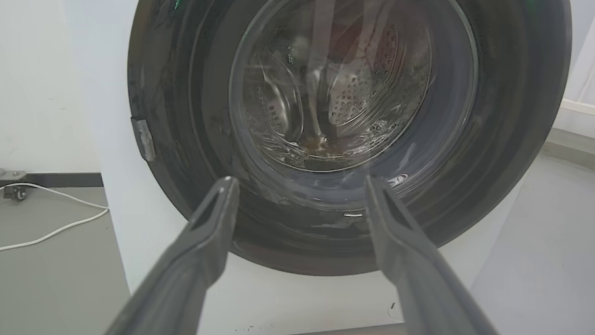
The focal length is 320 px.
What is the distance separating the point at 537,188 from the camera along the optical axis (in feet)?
3.90

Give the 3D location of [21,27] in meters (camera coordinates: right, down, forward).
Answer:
(-0.704, -0.358, 0.809)

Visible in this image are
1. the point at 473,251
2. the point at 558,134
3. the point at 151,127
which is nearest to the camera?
the point at 151,127

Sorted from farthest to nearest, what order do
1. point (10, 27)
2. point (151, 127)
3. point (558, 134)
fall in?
point (558, 134) → point (10, 27) → point (151, 127)

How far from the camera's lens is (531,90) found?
0.38m

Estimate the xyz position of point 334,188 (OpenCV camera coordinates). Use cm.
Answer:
(5.6, 3.1, 47.8)

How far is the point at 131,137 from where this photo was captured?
379 mm

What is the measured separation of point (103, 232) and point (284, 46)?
2.501ft

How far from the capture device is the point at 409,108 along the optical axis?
17.96 inches

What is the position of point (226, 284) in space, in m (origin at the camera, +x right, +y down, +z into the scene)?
(-0.112, 0.185, 0.512)

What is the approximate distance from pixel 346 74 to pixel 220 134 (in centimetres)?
18.6

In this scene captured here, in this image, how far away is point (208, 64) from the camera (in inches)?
13.34

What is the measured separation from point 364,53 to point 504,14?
0.16 m

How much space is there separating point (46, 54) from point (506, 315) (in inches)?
51.48

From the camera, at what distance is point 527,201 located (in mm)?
1100

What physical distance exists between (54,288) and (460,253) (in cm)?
84.1

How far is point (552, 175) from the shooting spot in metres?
1.27

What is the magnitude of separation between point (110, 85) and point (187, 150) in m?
0.10

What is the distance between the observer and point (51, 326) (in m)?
0.62

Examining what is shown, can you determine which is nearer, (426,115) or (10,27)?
(426,115)

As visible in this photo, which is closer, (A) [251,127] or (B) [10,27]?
(A) [251,127]

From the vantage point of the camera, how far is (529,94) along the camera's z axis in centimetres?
37.8

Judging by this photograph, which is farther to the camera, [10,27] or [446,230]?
[10,27]
